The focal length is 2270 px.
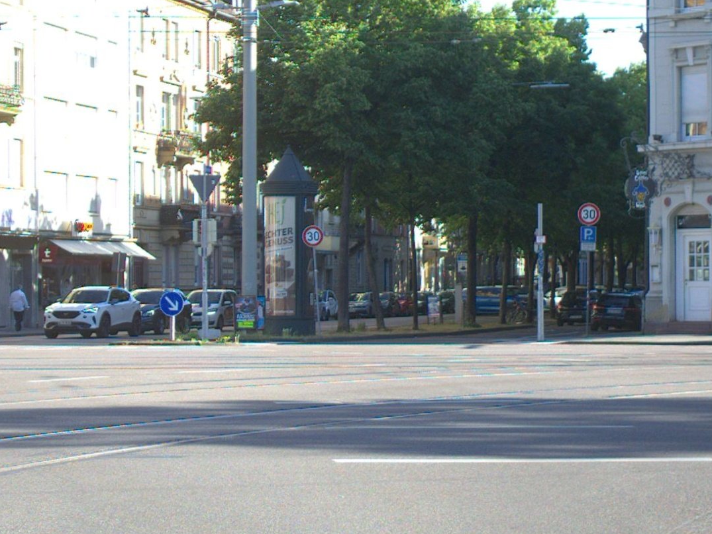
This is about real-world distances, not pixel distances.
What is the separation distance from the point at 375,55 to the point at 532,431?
4945 cm

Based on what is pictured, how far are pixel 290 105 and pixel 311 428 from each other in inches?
2025

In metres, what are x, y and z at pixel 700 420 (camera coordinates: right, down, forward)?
(3.26, 1.44, 21.67)

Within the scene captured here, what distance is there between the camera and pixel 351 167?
73322mm

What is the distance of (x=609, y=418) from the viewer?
2174cm

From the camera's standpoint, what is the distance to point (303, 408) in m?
23.0

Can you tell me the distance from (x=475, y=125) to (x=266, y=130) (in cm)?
1025

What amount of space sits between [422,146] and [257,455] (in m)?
51.6

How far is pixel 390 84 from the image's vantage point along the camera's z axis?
6955cm

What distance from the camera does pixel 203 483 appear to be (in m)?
15.2

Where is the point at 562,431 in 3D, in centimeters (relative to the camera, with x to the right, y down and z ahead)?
(181, 144, 2004)

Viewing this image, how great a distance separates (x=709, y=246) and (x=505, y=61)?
478 inches

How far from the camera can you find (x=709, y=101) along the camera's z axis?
59595 mm

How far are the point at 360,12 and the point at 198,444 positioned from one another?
50.7 metres

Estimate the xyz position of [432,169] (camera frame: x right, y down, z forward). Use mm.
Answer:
(2472, -3140, 74050)

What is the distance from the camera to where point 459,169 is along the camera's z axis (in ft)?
255

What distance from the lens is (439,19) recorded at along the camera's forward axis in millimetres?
70588

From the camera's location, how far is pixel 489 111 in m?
69.3
